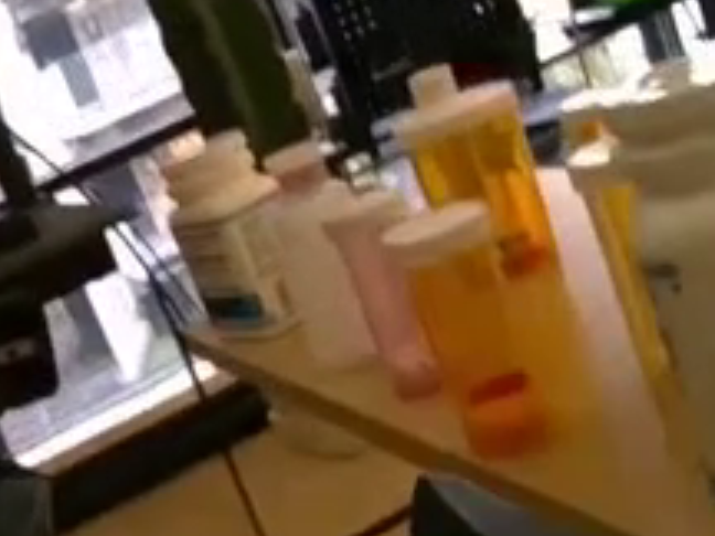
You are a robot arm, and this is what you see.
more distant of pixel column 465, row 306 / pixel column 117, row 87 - pixel column 117, row 87
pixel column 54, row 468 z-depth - 2.6 ft
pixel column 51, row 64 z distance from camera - 12.4 ft
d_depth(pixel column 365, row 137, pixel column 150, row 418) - 5.6 ft
